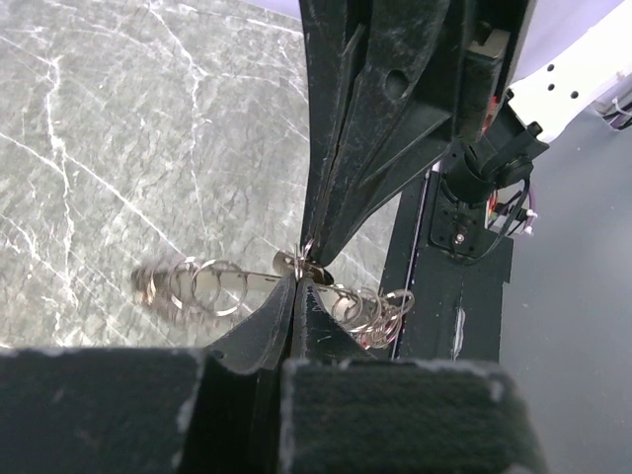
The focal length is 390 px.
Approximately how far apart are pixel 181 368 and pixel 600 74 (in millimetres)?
444

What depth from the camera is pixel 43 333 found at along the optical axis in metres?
0.38

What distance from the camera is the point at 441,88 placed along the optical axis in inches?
5.41

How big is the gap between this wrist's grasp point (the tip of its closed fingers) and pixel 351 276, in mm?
312

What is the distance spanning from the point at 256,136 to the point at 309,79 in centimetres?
41.0

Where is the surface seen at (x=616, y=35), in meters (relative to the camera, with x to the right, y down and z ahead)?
(0.265, -0.180, 0.337)

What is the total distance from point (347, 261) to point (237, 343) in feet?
1.26

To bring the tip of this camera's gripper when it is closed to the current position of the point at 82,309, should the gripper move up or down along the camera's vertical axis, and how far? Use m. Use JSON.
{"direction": "down", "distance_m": 0.055}

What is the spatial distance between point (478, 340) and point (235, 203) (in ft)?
1.08

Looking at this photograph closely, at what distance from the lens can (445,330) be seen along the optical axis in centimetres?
44.4

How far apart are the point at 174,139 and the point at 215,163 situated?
0.07m

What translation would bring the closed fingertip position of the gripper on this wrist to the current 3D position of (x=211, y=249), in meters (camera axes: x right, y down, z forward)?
(-0.112, -0.006, 0.296)

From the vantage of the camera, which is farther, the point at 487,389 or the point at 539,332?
the point at 539,332

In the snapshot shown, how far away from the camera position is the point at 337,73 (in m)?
0.12

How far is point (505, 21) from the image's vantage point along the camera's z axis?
0.12 metres

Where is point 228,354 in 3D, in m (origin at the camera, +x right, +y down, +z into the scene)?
(-0.017, 0.023, 0.077)

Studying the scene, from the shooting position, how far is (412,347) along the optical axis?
43.0 centimetres

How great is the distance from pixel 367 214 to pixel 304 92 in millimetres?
457

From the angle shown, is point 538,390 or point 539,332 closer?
point 538,390

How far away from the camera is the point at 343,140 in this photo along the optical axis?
13.2cm

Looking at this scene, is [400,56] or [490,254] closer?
[400,56]

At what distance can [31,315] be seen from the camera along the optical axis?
0.39 m

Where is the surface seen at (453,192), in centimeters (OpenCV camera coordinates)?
(18.4, -6.3, 51.0)

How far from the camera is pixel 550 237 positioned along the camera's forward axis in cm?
52.4

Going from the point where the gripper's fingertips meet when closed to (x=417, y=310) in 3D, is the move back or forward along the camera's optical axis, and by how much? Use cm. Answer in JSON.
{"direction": "forward", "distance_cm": 30.0}

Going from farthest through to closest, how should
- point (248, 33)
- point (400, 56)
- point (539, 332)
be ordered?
1. point (248, 33)
2. point (539, 332)
3. point (400, 56)

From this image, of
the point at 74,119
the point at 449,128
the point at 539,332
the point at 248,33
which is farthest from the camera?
the point at 248,33
